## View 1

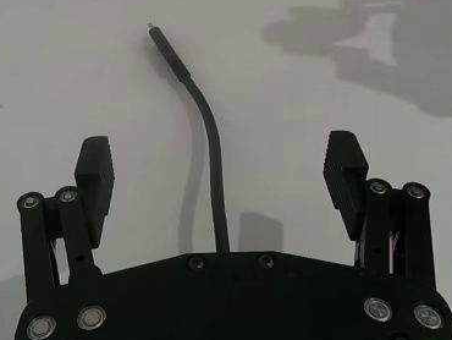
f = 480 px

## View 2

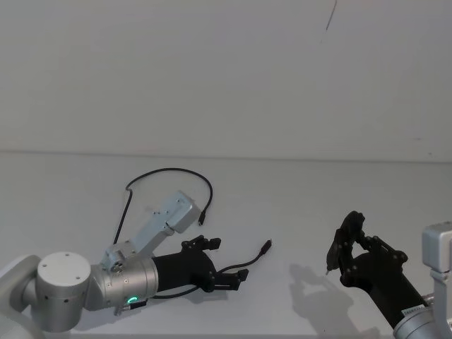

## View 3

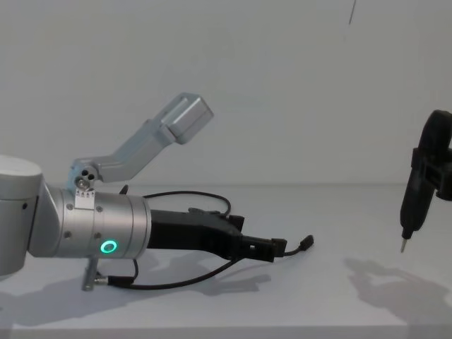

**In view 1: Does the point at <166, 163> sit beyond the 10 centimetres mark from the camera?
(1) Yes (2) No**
1

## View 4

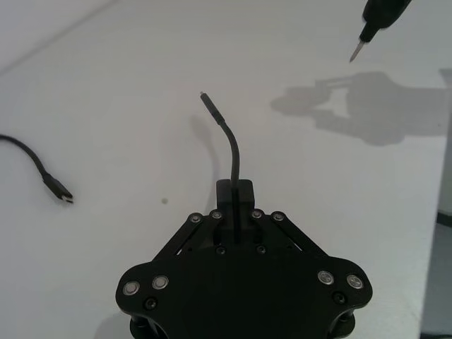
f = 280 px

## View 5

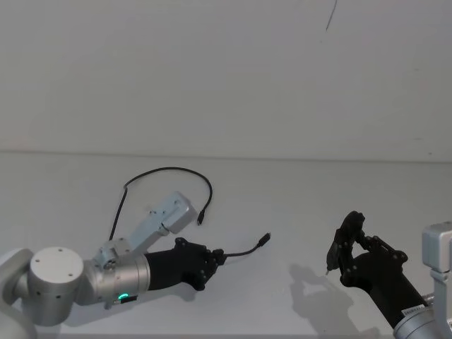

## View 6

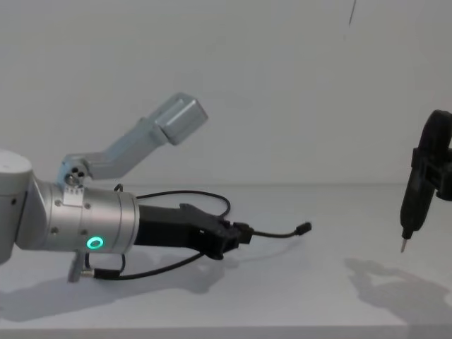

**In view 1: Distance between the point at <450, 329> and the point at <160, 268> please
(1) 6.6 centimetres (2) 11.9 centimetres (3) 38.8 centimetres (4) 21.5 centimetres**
1

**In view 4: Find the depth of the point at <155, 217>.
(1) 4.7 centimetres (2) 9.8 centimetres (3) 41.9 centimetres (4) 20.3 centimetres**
4

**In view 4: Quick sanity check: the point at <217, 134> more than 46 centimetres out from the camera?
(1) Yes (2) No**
2

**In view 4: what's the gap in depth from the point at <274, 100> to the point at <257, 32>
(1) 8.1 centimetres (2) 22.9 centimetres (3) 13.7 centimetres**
1

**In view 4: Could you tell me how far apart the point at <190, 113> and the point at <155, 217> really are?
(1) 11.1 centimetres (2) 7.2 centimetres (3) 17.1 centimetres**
1

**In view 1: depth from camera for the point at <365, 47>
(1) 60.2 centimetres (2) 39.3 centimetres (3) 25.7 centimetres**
3

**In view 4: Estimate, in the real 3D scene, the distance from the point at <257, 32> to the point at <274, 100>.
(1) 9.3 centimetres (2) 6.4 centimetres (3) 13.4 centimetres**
3

